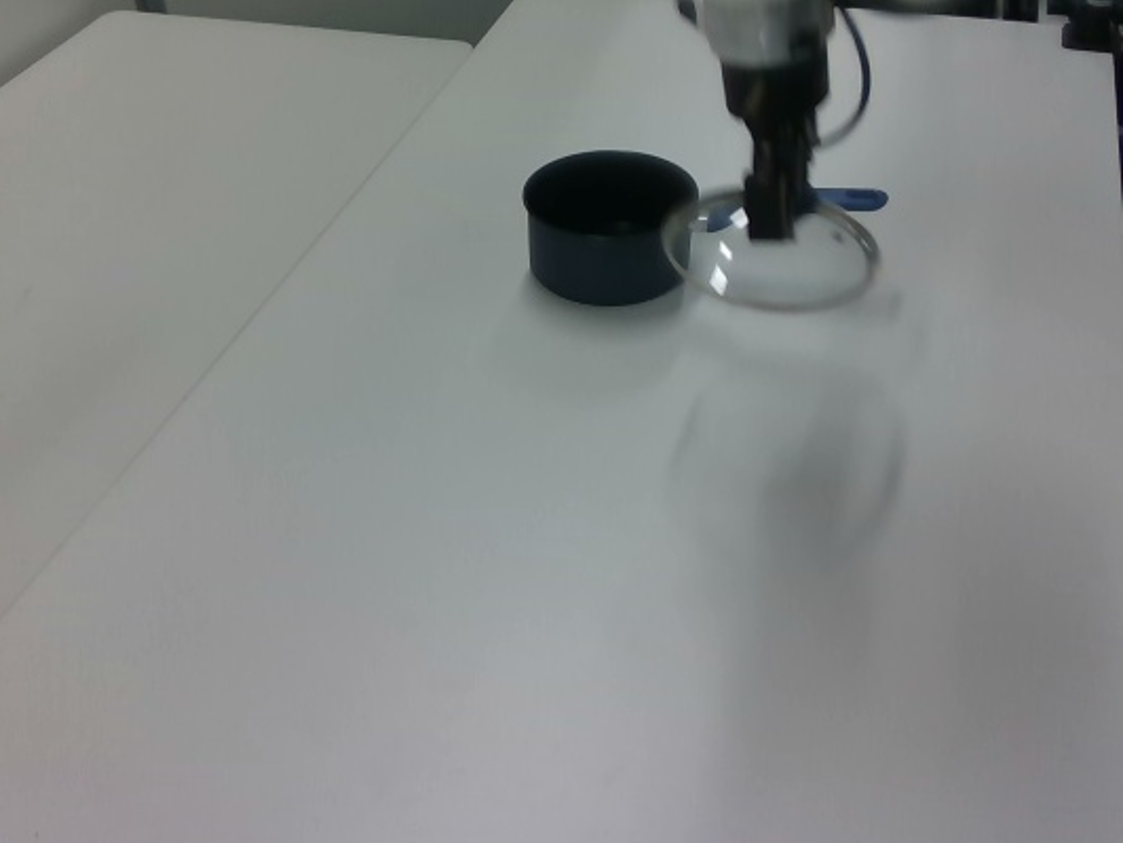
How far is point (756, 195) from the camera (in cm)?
93.7
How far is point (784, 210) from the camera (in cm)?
94.8
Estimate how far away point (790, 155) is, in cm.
95.6
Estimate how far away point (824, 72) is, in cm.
92.0
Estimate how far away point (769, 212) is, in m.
0.947
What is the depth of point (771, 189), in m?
0.926
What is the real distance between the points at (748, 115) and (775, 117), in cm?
2.0
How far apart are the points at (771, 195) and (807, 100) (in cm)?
7.1
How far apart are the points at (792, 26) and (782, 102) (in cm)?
6.1
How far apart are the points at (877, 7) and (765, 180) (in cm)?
17.2
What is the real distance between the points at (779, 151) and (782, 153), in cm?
0.3
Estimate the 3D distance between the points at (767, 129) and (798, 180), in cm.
5.7
